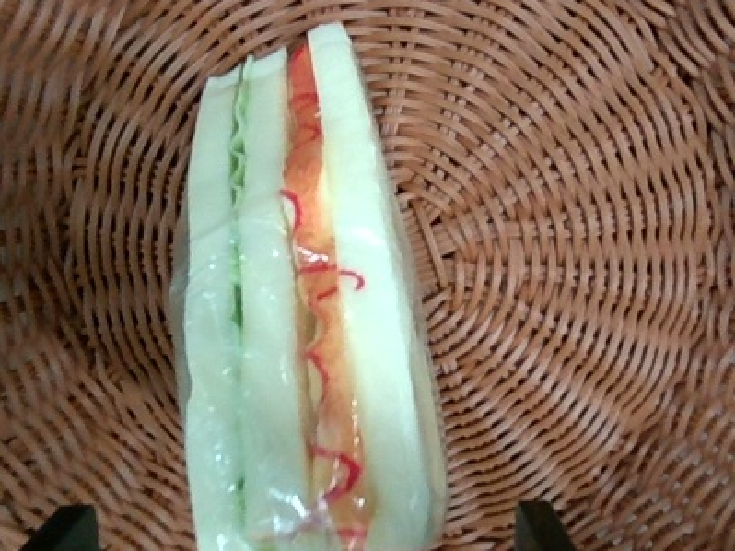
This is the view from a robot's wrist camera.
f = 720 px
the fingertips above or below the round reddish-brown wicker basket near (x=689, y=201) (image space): below
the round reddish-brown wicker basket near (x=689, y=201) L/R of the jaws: right
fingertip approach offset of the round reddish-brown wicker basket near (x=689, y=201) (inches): 3.0
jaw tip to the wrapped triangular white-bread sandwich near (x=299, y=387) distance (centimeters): 3.5
